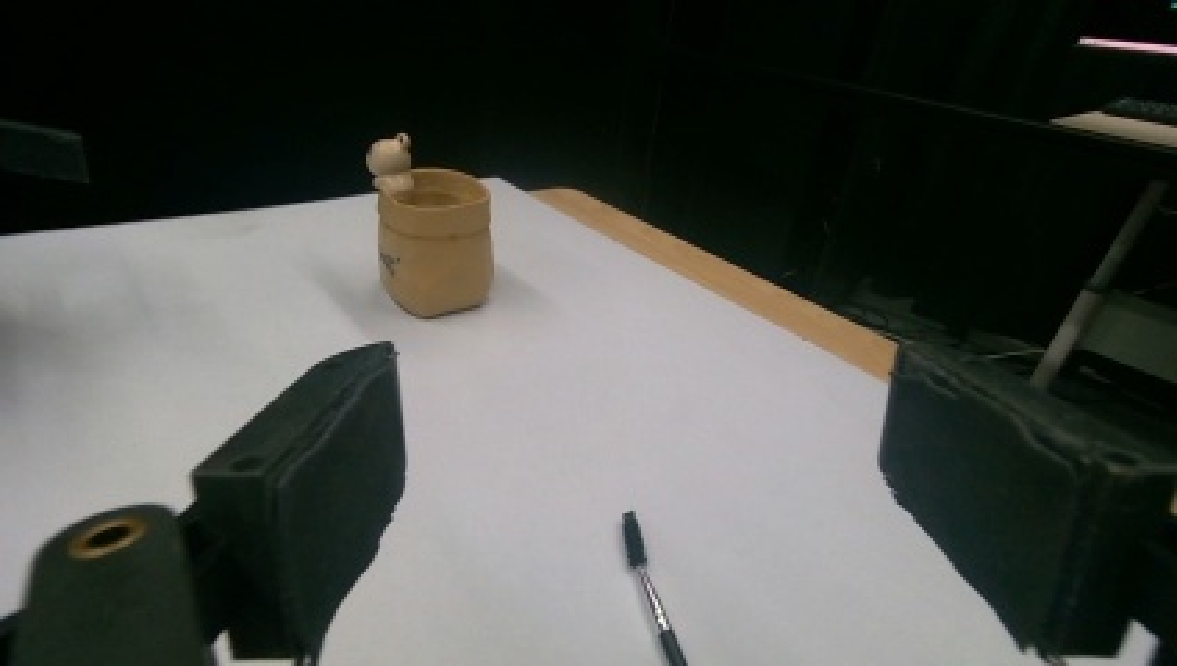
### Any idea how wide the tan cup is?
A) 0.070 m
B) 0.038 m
A)

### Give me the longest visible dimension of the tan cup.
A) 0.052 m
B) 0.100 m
B)

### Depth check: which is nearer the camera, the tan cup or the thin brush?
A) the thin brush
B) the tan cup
A)

